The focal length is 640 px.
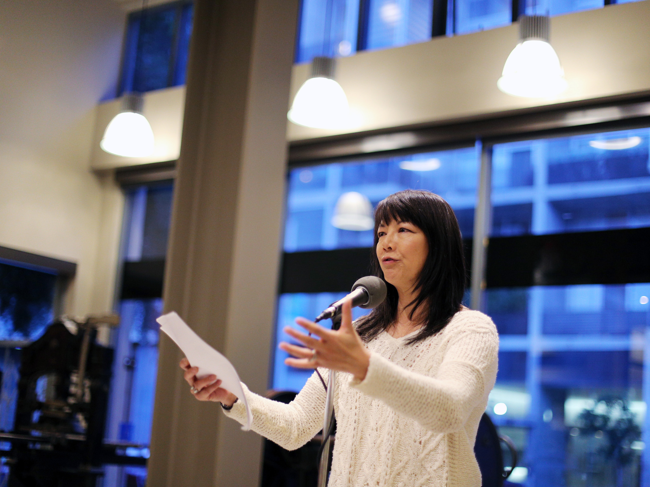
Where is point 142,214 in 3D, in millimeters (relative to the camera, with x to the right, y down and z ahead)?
(-1624, -263, 5722)

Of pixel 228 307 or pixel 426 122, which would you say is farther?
pixel 426 122

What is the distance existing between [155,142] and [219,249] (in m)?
2.89

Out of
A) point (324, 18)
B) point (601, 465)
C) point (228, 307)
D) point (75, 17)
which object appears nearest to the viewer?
point (228, 307)

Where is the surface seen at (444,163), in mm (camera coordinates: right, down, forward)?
(845, -565, 4476)

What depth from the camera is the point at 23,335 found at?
4088mm

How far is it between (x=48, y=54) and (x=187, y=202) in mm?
1851

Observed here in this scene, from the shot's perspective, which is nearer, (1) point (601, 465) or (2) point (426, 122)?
(1) point (601, 465)

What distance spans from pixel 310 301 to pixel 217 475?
7.61ft

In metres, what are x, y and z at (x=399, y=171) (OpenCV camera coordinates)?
(0.55, -0.53, 4.69)

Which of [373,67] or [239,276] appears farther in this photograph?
[373,67]

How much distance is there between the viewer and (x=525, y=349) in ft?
12.9

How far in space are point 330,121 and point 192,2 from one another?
7.09 ft

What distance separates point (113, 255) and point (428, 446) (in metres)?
4.63

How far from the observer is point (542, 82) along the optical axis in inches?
130

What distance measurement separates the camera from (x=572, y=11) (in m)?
3.88

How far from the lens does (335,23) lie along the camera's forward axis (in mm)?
4992

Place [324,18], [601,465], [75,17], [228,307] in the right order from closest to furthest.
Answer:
[228,307] < [601,465] < [75,17] < [324,18]

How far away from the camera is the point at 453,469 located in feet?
4.74

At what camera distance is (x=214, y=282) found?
2729mm

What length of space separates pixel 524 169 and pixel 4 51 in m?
3.20

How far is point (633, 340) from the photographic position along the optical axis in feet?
11.8

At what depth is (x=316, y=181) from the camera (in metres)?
5.02
